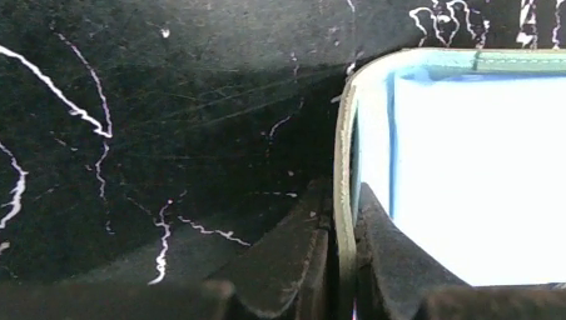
the spot at x=216, y=64 depth value	13 cm
camera-to-spot at x=262, y=96 distance	14 cm
the spot at x=545, y=244–the spot at x=216, y=64 distance	13 cm
the spot at x=455, y=258 camera depth	17 cm
